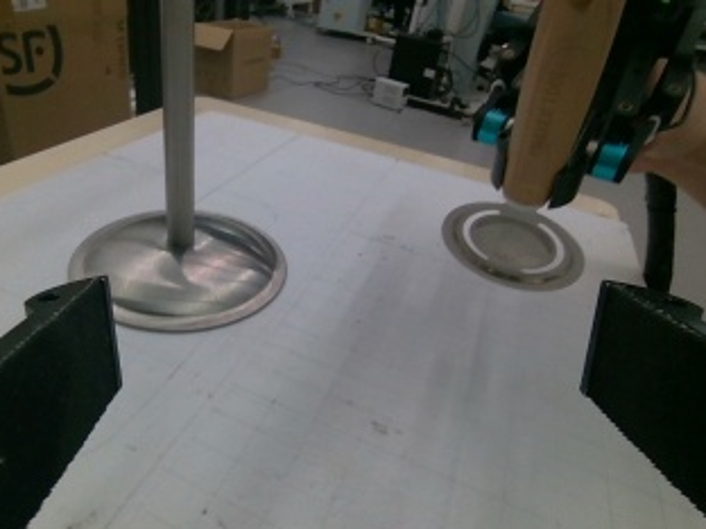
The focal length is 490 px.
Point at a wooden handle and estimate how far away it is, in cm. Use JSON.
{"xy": [575, 32], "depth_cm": 15.6}
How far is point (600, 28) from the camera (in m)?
0.15
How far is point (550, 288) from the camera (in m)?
0.39
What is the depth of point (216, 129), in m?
0.58
